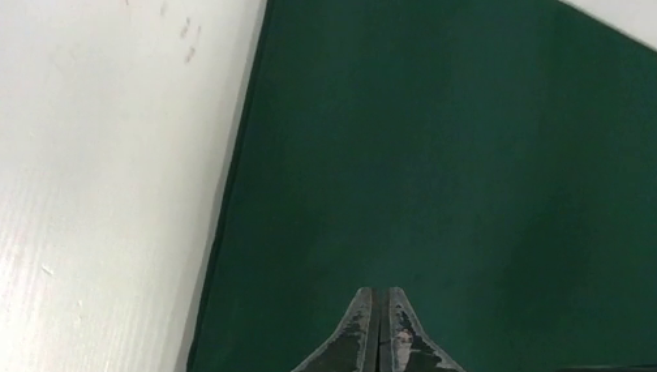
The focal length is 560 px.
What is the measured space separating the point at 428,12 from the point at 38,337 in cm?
32.0

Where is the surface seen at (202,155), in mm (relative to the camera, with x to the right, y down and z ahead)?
(-73, -17, 344)

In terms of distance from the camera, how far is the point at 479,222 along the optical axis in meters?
0.411

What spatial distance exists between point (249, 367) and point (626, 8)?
17.67 inches

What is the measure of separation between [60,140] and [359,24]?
0.197 metres

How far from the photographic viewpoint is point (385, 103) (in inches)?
15.35

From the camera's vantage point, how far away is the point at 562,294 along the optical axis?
43.6cm

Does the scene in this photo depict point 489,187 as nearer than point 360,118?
No

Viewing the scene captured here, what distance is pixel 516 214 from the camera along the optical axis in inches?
16.75

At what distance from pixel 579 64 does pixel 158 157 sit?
346 mm

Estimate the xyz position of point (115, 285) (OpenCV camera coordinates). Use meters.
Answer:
(-0.116, 0.055, 0.319)

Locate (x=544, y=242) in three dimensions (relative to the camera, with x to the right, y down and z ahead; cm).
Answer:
(17.3, 4.5, 43.4)

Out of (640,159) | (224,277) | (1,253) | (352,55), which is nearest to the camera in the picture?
(1,253)

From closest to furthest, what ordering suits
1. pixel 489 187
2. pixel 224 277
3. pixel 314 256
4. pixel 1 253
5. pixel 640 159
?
1. pixel 1 253
2. pixel 224 277
3. pixel 314 256
4. pixel 489 187
5. pixel 640 159

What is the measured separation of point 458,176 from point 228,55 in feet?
0.585

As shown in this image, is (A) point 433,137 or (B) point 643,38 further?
(B) point 643,38

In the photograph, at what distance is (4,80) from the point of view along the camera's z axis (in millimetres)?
310

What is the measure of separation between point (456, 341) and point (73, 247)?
9.99 inches

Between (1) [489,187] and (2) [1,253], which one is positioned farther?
(1) [489,187]

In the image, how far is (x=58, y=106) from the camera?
31.8 centimetres

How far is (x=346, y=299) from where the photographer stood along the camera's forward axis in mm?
365

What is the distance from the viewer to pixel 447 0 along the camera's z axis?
0.418 metres

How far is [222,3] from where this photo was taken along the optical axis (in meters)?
0.358
